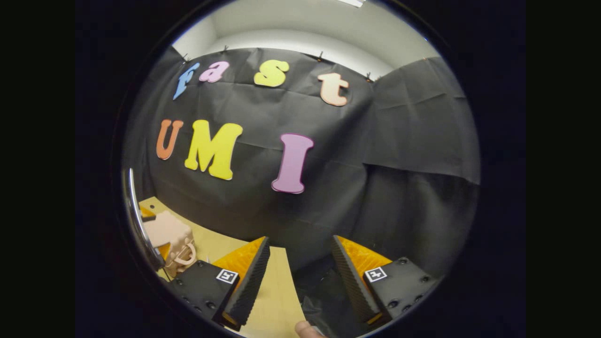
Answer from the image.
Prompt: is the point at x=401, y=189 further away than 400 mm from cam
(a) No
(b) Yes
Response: (b)

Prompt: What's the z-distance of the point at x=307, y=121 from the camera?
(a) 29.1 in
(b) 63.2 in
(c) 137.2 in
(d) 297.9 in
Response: (a)

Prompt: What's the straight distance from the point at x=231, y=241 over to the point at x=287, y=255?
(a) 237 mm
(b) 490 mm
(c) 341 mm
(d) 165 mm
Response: (c)

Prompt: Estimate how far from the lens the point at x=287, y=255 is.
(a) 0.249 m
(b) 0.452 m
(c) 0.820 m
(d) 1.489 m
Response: (c)

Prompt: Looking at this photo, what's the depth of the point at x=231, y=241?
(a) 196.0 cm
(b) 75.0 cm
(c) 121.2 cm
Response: (b)

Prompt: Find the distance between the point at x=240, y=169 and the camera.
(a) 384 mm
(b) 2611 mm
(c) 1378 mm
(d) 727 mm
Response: (d)

